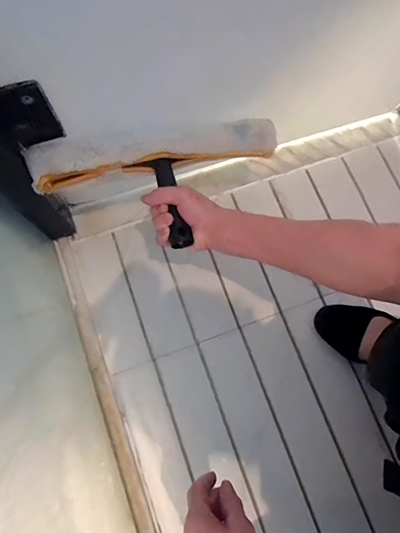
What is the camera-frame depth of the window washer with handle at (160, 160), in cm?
49.0
